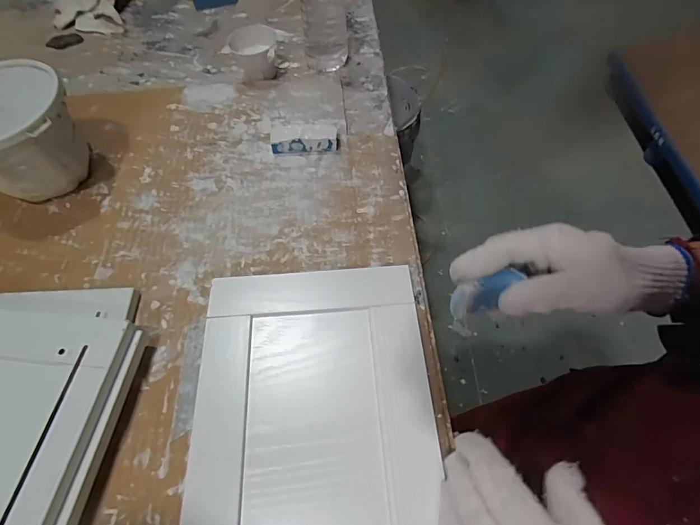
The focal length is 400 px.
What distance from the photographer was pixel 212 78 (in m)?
0.542

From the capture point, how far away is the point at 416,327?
13.06 inches

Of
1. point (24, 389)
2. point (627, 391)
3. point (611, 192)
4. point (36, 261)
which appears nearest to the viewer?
point (24, 389)

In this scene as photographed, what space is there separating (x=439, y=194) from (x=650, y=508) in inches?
48.91

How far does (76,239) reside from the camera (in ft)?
1.311

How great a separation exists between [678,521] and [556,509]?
0.106 metres

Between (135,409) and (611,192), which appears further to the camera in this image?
(611,192)

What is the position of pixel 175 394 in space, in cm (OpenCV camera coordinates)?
(-14.0, 10.6, 31.7)

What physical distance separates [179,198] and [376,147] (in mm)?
226

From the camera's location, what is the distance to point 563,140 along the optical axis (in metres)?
1.578

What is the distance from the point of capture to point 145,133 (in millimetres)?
482

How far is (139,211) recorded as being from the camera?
418 mm

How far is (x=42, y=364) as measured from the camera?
11.68 inches

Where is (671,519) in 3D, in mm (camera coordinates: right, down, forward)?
(203, 163, 251)

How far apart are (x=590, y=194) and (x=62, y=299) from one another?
1562mm

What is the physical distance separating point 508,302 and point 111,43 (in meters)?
0.672

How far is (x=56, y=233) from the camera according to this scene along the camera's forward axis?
405 mm

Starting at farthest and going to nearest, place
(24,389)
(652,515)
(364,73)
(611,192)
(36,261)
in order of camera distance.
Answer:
(611,192) → (364,73) → (36,261) → (24,389) → (652,515)

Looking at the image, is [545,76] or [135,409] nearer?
[135,409]

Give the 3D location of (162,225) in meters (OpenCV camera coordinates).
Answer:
(-0.193, -0.038, 0.408)

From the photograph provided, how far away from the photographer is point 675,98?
5.034 ft

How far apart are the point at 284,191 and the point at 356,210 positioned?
83 mm
